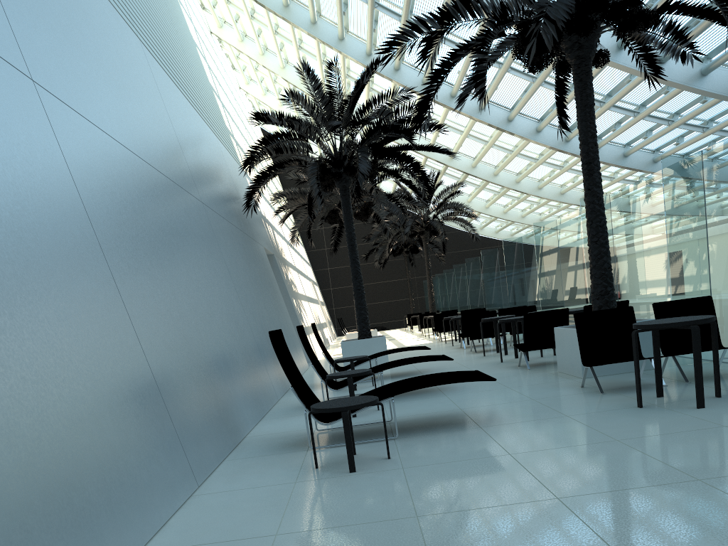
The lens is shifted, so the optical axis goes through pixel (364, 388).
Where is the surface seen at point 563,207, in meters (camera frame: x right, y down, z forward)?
(9.00, -8.18, 27.99)

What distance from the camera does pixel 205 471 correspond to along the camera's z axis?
5.22 meters

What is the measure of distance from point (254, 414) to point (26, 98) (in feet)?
14.2

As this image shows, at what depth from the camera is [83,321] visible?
396 centimetres

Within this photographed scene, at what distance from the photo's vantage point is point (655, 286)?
9346 millimetres

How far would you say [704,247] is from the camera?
25.7 ft

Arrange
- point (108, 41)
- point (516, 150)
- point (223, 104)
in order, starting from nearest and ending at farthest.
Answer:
1. point (108, 41)
2. point (223, 104)
3. point (516, 150)

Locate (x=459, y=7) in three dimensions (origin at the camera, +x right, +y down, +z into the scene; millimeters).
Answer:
(1225, -4878, 7939)

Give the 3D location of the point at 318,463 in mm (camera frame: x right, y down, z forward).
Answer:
(-389, 634, 5253)

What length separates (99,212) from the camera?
16.3 feet

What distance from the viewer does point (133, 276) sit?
520 centimetres

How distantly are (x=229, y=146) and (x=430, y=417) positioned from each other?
41.0 feet

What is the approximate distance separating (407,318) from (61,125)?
28.0 metres

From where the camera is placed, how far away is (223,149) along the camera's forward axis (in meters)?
14.8

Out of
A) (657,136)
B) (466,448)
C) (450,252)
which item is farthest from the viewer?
(450,252)

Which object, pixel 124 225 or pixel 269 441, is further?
pixel 269 441

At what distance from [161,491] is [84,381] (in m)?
0.96

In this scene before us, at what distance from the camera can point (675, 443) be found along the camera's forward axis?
440 centimetres

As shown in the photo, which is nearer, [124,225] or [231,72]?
[124,225]

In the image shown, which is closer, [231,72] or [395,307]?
[231,72]

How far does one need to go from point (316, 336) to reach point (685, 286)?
5854mm

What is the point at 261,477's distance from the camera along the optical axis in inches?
198

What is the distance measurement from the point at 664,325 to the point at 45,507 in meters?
4.97
